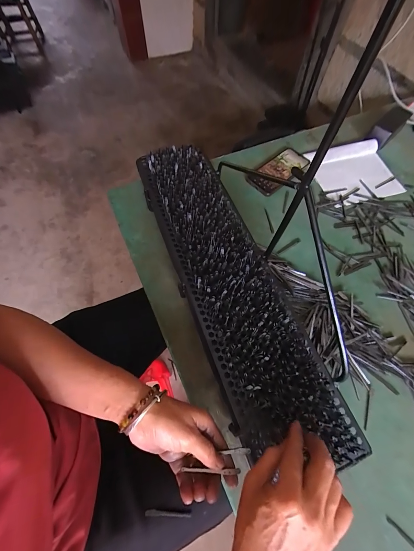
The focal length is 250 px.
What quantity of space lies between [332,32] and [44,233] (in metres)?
1.47

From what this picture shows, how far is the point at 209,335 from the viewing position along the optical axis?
35.7cm

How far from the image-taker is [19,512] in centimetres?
18.5

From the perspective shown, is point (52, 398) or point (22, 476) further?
point (52, 398)

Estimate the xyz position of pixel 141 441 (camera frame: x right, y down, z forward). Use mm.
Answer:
(-70, 180, 265)

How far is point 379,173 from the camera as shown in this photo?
2.043 ft

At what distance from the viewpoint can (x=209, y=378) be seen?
383mm

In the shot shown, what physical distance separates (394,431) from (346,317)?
0.582 feet

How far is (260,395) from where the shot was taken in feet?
1.07

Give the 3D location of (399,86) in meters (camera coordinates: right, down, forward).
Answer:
(0.696, -0.685, 0.889)

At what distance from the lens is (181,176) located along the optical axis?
47.2 centimetres

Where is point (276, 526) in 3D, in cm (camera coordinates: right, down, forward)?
(5.7, 20.8, 20.3)

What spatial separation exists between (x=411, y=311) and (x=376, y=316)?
0.230 ft

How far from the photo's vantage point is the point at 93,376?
269mm

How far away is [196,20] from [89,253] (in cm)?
183.4

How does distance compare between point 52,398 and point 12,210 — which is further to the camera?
point 12,210

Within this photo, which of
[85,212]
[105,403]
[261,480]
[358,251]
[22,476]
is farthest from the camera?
[85,212]

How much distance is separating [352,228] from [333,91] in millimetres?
908

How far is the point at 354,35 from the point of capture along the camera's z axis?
915mm

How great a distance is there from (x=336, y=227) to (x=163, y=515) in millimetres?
599

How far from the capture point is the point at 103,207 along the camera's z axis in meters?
1.43

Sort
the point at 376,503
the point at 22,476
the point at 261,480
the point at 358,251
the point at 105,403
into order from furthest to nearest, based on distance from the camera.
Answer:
the point at 358,251, the point at 376,503, the point at 105,403, the point at 261,480, the point at 22,476

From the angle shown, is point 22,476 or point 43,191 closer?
point 22,476
